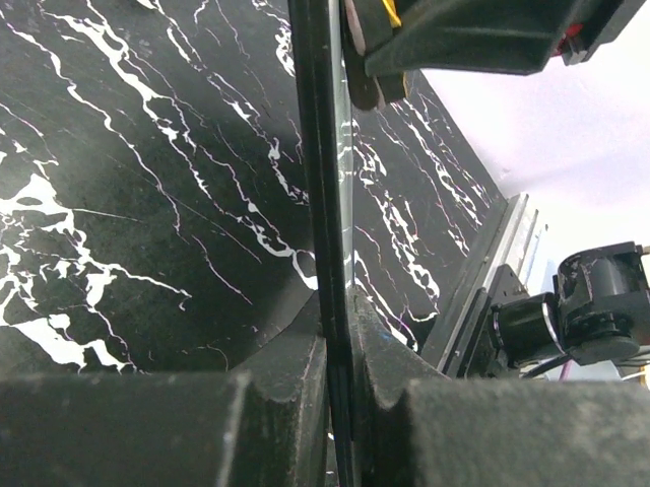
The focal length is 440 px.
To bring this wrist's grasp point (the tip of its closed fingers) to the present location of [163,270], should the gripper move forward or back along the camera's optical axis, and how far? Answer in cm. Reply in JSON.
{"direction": "forward", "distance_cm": 9.3}

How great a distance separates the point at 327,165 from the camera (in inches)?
2.96

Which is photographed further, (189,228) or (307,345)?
(189,228)

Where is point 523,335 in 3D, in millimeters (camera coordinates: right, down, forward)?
(190, 88, 408)

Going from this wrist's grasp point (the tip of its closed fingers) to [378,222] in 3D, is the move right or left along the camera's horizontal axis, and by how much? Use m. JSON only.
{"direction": "right", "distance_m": 0.043}

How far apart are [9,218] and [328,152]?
194 millimetres

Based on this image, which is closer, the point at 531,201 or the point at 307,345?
the point at 307,345

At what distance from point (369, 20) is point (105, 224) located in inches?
6.43

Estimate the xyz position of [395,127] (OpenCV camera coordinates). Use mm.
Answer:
(77, -126, 475)

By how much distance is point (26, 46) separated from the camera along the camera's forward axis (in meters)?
0.24

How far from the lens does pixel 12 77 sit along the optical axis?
22.9cm

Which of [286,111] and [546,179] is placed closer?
[286,111]

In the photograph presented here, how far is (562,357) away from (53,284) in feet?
1.33

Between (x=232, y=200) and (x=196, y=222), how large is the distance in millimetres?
33

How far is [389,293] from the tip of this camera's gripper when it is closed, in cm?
22.0

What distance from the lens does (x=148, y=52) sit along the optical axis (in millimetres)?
292

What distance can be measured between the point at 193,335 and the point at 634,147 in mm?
598

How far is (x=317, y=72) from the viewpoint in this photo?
67 millimetres

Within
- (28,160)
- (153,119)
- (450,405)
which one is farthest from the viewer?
(153,119)

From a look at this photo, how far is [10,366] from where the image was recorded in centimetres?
18.4

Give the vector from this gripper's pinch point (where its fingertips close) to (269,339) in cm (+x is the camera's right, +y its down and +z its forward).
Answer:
(-3.8, 4.0, 12.1)

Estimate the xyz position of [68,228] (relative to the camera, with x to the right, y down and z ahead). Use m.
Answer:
(-0.125, -0.007, 0.219)

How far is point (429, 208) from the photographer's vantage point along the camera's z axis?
45.7 cm

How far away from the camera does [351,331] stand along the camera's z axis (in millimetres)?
101

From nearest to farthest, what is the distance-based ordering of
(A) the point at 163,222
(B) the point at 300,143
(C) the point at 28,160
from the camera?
1. (C) the point at 28,160
2. (A) the point at 163,222
3. (B) the point at 300,143

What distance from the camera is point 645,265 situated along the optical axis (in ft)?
1.17

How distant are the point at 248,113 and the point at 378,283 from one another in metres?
0.17
